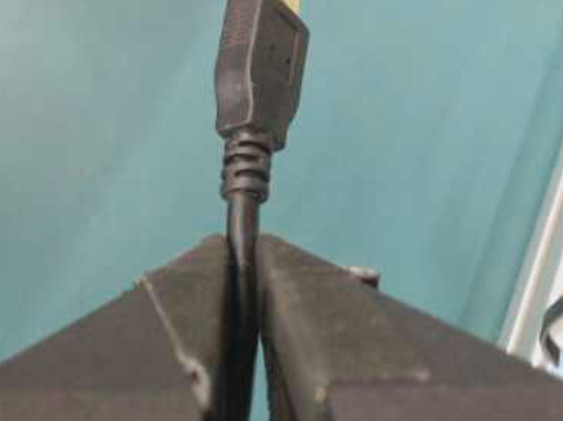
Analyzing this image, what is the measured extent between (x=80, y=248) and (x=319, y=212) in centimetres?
6.5

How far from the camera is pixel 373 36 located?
0.31m

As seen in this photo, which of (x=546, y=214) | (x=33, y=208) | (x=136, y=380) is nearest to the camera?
(x=136, y=380)

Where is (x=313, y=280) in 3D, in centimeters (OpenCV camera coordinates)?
(0.4, 0.8, 12.1)

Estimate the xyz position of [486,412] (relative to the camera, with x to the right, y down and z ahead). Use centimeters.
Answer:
(1.6, 1.6, 7.8)

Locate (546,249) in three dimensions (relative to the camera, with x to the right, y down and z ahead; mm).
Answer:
(72, 11, 278)

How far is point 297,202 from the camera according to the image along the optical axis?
10.77 inches

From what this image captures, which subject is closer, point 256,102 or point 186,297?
point 186,297

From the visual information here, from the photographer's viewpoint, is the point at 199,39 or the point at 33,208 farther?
the point at 199,39

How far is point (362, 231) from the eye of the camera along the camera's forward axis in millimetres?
274

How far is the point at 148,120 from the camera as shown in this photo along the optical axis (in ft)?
0.90

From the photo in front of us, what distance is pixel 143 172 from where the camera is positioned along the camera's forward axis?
0.27 m

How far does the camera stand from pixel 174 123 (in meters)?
0.28

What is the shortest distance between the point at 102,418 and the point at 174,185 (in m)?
0.20

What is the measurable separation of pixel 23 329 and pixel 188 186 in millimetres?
59

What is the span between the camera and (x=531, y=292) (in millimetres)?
270

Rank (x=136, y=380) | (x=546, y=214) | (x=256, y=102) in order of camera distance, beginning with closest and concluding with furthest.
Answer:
(x=136, y=380) → (x=256, y=102) → (x=546, y=214)

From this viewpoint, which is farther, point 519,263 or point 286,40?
point 519,263

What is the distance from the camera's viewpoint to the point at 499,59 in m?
0.31

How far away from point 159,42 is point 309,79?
0.04 metres

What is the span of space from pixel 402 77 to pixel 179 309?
8.03 inches

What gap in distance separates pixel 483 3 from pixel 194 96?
10.3 centimetres

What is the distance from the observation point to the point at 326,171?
11.04 inches
